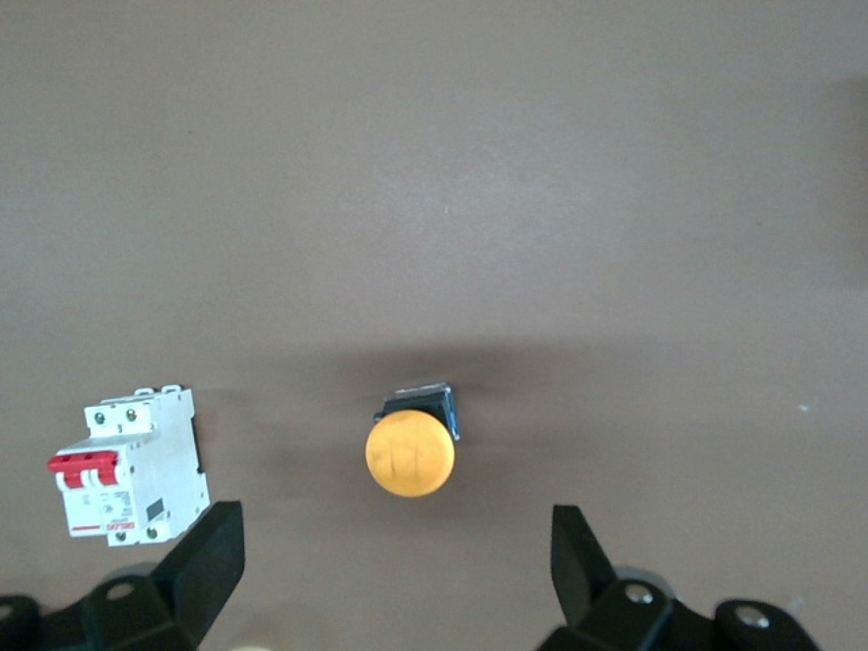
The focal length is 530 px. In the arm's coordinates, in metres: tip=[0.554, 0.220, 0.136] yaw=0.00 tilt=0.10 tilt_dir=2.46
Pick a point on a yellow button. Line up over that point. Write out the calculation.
Yellow button: at (410, 450)
Going straight down, the gripper lands at: (423, 454)
Error right in the image ~ -0.006 m
Error up in the image ~ 0.001 m
Image right, in the arm's axes = (cos(yaw), sin(yaw)) = (cos(0.00), sin(0.00)) = (1.000, 0.000)
Image up, in the arm's axes = (-sin(yaw), cos(yaw)) = (0.000, 1.000)
Move = error right * image right + error up * image up = -0.006 * (1.000, 0.000) + 0.001 * (0.000, 1.000) = (-0.006, 0.001) m
Goal = tip + move = (0.554, 0.220) + (-0.006, 0.001) = (0.548, 0.221) m
Distance to move = sqrt((-0.006)**2 + 0.001**2) = 0.006 m
Already lined up (within 0.02 m)? 0.006 < 0.02, so yes
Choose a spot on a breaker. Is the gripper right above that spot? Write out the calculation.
Breaker: at (129, 464)
Going straight down, the gripper lands at: (423, 454)
Error right in the image ~ -0.145 m
Error up in the image ~ -0.011 m
Image right, in the arm's axes = (cos(yaw), sin(yaw)) = (cos(0.00), sin(0.00)) = (1.000, 0.000)
Image up, in the arm's axes = (-sin(yaw), cos(yaw)) = (0.000, 1.000)
Move = error right * image right + error up * image up = -0.145 * (1.000, 0.000) + (-0.011) * (0.000, 1.000) = (-0.145, -0.011) m
Goal = tip + move = (0.554, 0.220) + (-0.145, -0.011) = (0.409, 0.209) m
Distance to move = sqrt((-0.145)**2 + (-0.011)**2) = 0.145 m
Lined up (within 0.02 m)? 0.145 >= 0.02, so no
